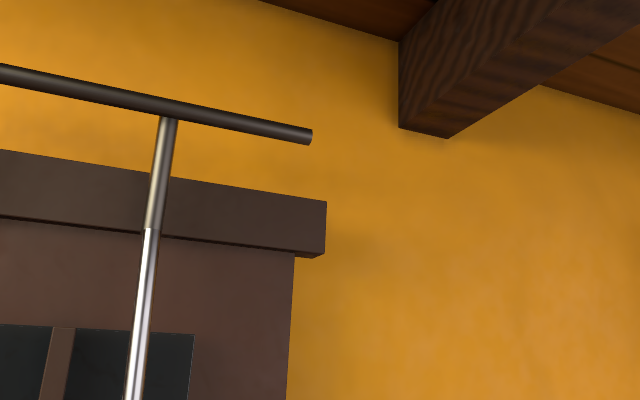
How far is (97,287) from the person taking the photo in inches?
23.11

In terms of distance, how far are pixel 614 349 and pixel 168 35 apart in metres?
1.099

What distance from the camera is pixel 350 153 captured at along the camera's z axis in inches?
35.92

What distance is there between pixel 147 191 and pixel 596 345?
959mm

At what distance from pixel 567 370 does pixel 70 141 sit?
39.72 inches

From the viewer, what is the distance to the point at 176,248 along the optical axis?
63.3 cm

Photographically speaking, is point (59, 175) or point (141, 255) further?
point (59, 175)

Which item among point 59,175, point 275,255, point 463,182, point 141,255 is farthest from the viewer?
point 463,182

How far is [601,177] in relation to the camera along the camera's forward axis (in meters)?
1.159

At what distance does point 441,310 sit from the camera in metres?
0.899

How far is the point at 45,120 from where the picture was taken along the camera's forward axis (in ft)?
2.383

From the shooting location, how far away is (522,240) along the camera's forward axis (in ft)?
3.333

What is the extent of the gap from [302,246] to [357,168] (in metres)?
0.276

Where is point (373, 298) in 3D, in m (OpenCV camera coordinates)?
(0.095, 0.174, 0.853)

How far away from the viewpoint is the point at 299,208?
2.286 feet

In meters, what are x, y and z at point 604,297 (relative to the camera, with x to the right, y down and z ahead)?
(0.627, 0.215, 1.062)

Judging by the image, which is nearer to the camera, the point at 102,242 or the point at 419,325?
the point at 102,242

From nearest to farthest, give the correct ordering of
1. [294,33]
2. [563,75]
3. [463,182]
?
[294,33], [463,182], [563,75]

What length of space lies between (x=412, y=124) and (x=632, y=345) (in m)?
0.695

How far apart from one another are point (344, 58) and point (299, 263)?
0.425 metres

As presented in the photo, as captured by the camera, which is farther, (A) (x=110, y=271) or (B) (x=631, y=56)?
(B) (x=631, y=56)

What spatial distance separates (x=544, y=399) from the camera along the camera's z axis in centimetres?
93.4

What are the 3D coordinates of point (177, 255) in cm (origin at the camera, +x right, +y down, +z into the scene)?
(-18.7, 7.3, 63.1)
